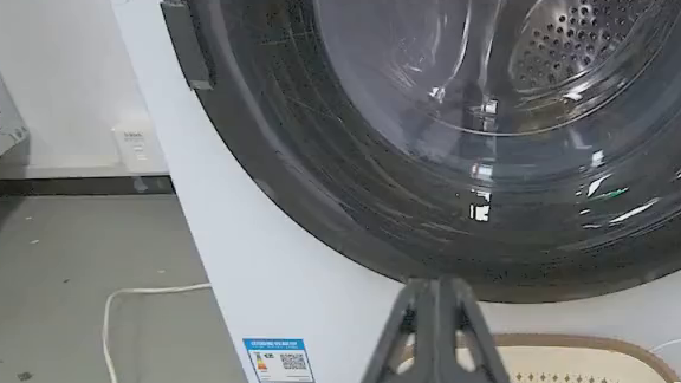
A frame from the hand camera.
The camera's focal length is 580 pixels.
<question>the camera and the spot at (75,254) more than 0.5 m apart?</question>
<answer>yes</answer>
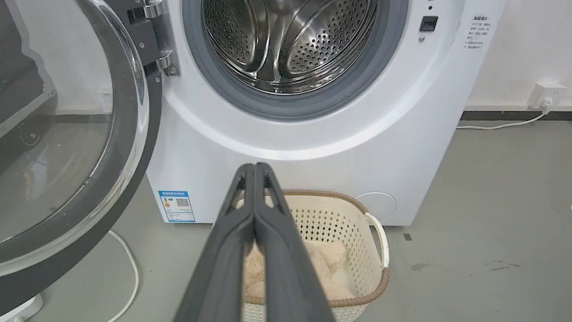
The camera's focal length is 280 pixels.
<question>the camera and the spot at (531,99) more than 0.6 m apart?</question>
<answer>yes</answer>
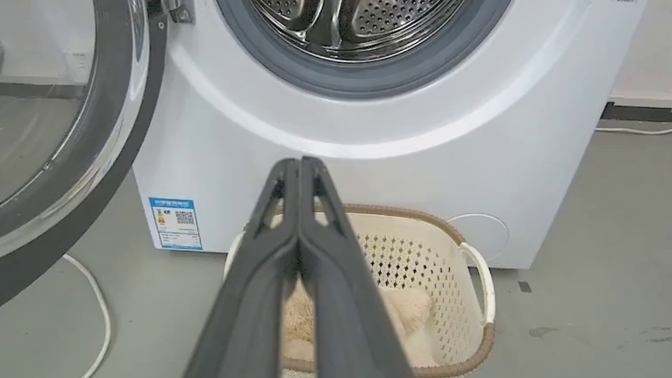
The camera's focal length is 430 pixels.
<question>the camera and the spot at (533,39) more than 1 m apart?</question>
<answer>no</answer>
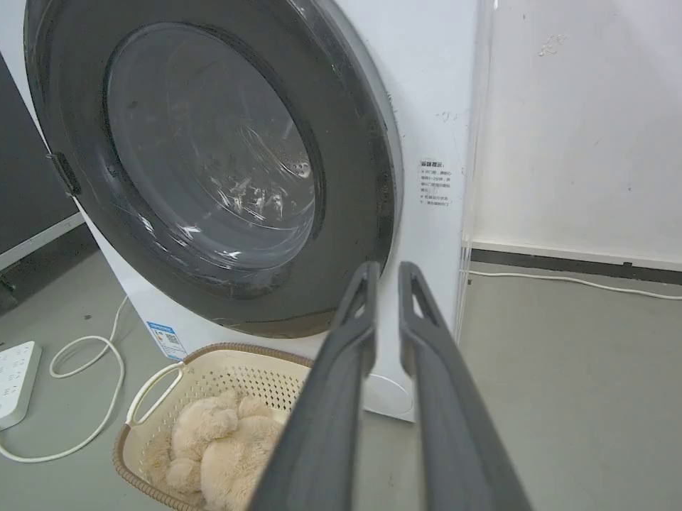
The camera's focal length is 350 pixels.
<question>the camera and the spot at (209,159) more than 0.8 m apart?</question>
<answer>no</answer>
